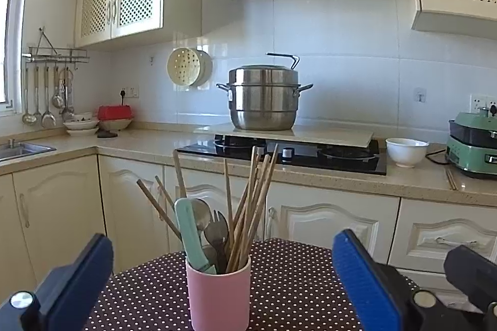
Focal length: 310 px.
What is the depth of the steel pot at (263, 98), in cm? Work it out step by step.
Real size ≈ 29.3 cm
Edge pixels: (229, 112), (299, 83)
Size in pixels = √((299 − 229)² + (112 − 83)²) = 76 px
Depth = focal length × real size ÷ size in pixels = 310 × 29.3 ÷ 76 = 119.5 cm
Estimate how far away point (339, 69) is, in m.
1.290
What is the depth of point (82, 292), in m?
0.089
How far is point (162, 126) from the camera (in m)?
1.860
